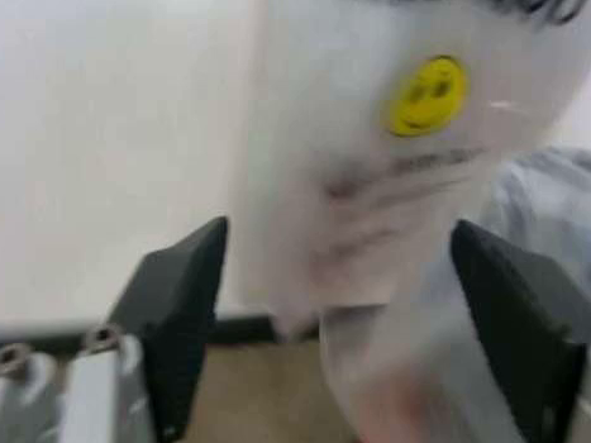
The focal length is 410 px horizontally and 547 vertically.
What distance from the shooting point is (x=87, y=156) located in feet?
1.300

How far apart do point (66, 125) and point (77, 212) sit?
8.2cm

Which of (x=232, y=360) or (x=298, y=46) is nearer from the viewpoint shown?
(x=298, y=46)

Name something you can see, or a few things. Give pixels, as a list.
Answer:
- covered bin (575, 255)

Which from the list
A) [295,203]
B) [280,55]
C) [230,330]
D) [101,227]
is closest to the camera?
[280,55]

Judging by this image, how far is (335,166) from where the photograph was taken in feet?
1.160

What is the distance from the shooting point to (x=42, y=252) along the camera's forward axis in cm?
45.1

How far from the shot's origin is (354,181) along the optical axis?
0.369 metres

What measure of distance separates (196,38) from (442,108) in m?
0.229

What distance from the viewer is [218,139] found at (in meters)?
0.415

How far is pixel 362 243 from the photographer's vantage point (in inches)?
16.40

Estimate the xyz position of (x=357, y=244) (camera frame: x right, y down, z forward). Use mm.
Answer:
(64, 18, 414)

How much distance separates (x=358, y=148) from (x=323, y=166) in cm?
3.4

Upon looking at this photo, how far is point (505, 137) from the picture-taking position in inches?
17.54

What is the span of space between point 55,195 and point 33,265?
0.088 meters

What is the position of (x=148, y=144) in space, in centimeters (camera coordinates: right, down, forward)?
(-14.0, -5.5, 40.2)

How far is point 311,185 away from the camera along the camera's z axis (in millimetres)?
353

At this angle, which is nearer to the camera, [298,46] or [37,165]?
[298,46]
